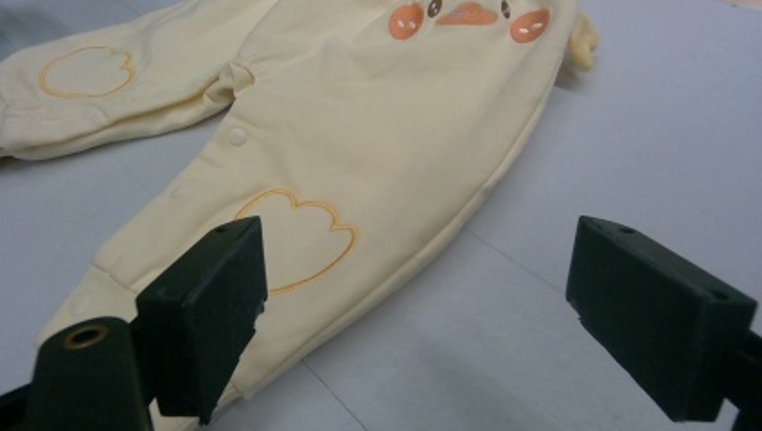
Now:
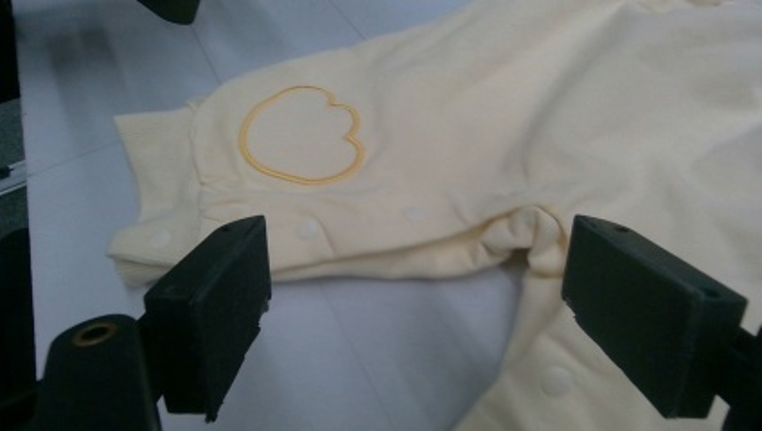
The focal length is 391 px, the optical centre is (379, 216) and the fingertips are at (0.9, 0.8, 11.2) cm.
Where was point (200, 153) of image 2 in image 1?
[3, 89]
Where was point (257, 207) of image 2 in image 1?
[52, 108]
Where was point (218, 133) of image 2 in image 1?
[19, 77]
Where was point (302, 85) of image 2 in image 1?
[90, 46]
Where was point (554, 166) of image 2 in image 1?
[253, 48]
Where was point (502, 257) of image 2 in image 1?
[223, 101]
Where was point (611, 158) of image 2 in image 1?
[295, 41]
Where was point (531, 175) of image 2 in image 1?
[238, 55]
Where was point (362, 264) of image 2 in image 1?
[132, 125]
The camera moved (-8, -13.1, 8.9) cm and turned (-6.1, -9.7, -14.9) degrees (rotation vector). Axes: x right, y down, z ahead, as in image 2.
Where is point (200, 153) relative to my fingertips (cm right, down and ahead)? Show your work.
Same point in image 1: (3, 89)
Lens distortion: small
Without the rotation = (3, 89) rotated by (6.1, 9.7, 14.9) degrees = (143, -18)
Shift in y = -18 − 153 = -171 px
Pixels from centre = -18 − 216 = -234 px
Depth = (focal length × move down − pixels from centre × move ahead) ÷ shift = (391 × (-13.1) − (-234) × 8.9) ÷ (-171) = (-5122.1 − (-2082.6)) ÷ (-171) = -3039.5 ÷ (-171) = 17.8 cm
Right of the camera = (x − centre x) × depth ÷ focal length = (200 − 379) × 17.8 ÷ 391 = -8.1 cm
Down from the camera = (y − centre y) × depth ÷ focal length = (153 − 216) × 17.8 ÷ 391 = -2.9 cm
From the fingertips = (right, down, depth) − fingertips = (-8.1, -2.9, 17.8) − (0.9, 0.8, 11.2) = (-9.0, -3.7, 6.6) cm
If I closed now, would that point be between the fingertips? no
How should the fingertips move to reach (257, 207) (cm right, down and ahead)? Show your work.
Same point in image 1: (52, 108)
Lens distortion: small
Without the rotation = (52, 108) rotated by (6.1, 9.7, 14.9) degrees = (179, 9)
Shift in y = 9 − 207 = -198 px
Pixels from centre = 9 − 216 = -207 px
Depth = (focal length × move down − pixels from centre × move ahead) ÷ shift = (391 × (-13.1) − (-207) × 8.9) ÷ (-198) = (-5122.1 − (-1842.3)) ÷ (-198) = -3279.8 ÷ (-198) = 16.6 cm
Right of the camera = (x − centre x) × depth ÷ focal length = (257 − 379) × 16.6 ÷ 391 = -5.2 cm
Down from the camera = (y − centre y) × depth ÷ focal length = (207 − 216) × 16.6 ÷ 391 = -0.4 cm
From the fingertips = (right, down, depth) − fingertips = (-5.2, -0.4, 16.6) − (0.9, 0.8, 11.2) = (-6.1, -1.2, 5.4) cm
If I closed now, would that point be between the fingertips? no
